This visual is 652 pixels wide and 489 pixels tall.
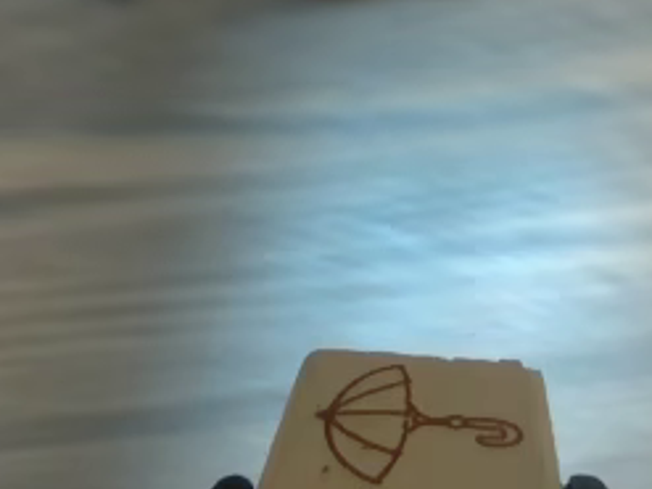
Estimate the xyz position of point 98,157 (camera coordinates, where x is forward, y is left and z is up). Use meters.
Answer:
(0.160, 0.041, 0.016)

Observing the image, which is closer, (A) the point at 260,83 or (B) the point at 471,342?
(A) the point at 260,83

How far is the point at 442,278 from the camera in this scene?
0.17 meters

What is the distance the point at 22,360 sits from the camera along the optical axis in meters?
0.19

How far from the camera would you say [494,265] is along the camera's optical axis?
17.3cm

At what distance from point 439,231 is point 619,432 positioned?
7.6 centimetres

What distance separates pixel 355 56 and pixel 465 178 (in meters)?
0.03

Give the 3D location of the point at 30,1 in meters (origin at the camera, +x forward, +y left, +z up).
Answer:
(0.143, 0.048, 0.040)

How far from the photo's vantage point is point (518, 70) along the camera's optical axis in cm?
14.7

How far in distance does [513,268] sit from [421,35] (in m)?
0.05

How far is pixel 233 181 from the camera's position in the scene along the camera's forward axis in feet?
0.53

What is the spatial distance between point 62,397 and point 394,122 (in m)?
0.10

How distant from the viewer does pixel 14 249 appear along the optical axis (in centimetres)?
17.4

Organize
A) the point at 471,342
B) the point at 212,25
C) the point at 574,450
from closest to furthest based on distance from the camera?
the point at 212,25 < the point at 471,342 < the point at 574,450

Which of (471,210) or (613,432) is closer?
(471,210)

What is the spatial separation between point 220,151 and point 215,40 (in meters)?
0.02

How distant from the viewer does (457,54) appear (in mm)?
146

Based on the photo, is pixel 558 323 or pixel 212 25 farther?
pixel 558 323

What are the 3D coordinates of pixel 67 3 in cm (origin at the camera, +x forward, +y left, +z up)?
(14.3, 4.2, 3.9)

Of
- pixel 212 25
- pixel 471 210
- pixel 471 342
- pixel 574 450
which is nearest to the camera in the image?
pixel 212 25

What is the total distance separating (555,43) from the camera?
144 millimetres

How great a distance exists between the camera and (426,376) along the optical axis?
9.7cm

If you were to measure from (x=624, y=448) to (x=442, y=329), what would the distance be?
0.06m
